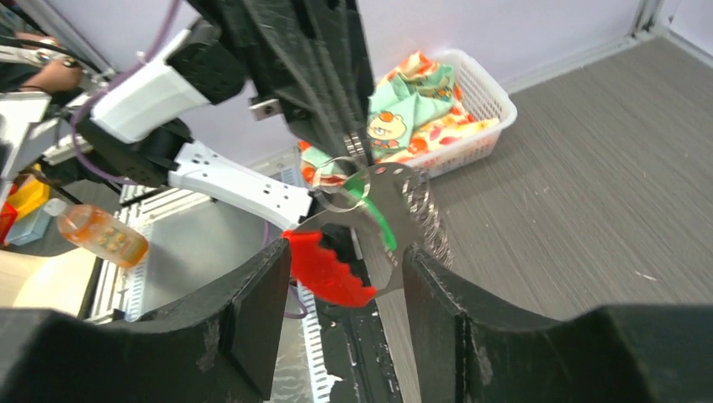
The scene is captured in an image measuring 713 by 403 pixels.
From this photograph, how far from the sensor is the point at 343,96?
0.17 meters

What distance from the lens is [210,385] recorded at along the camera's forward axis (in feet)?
0.21

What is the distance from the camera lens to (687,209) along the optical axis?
53.0 cm

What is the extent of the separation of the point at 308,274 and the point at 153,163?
35.0 cm

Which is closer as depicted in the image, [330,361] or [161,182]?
[161,182]

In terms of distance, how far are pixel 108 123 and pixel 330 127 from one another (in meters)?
0.36

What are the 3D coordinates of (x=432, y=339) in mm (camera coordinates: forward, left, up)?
(92, -20, -34)

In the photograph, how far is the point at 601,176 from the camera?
0.60 metres

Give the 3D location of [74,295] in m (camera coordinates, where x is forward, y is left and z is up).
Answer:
(1.318, 1.018, -0.327)

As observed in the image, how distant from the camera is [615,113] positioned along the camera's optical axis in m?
0.66

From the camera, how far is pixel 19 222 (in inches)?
92.12

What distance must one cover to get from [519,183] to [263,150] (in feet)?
1.78

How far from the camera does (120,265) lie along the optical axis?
772 millimetres

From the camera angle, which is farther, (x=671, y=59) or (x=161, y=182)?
(x=671, y=59)

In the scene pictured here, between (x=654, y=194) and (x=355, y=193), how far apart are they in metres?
0.61

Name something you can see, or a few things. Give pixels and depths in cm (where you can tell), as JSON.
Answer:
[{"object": "red strip", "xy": [324, 269], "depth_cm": 21.1}, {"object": "green key", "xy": [376, 217], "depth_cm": 16.7}, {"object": "keyring", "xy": [338, 181]}]

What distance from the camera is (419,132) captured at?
2.245 feet

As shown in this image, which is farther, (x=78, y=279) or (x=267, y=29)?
(x=78, y=279)
